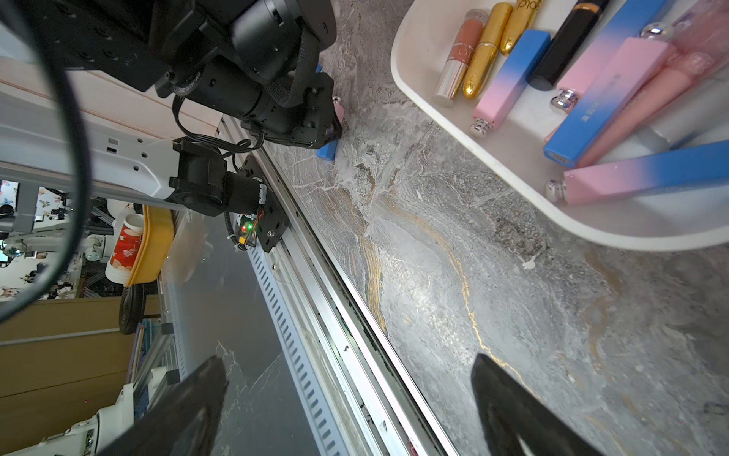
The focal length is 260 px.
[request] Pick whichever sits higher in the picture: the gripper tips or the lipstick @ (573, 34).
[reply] The lipstick @ (573, 34).
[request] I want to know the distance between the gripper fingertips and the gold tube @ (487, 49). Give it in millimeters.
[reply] Approximately 262 mm.
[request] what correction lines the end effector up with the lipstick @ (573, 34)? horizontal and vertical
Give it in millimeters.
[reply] Right: 162 mm, then up: 122 mm.
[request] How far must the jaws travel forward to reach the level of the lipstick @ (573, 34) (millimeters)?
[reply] Approximately 167 mm.
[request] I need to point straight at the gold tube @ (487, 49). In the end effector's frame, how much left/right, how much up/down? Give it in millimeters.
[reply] Right: 117 mm, then up: 117 mm.
